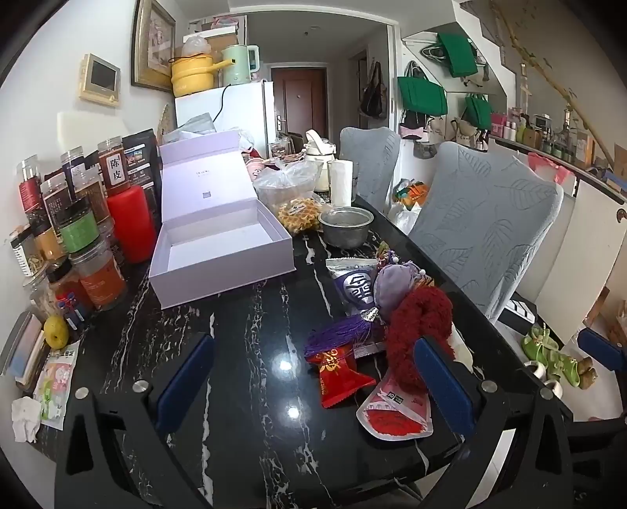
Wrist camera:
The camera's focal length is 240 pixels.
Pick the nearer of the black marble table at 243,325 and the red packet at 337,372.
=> The red packet
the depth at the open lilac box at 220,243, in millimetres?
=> Approx. 461 mm
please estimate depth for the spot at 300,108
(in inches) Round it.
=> Approx. 133 in
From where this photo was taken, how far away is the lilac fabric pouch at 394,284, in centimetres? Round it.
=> Approx. 23 cm
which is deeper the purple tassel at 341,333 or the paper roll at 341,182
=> The paper roll
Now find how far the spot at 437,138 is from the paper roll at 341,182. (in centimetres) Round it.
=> Approx. 197 cm
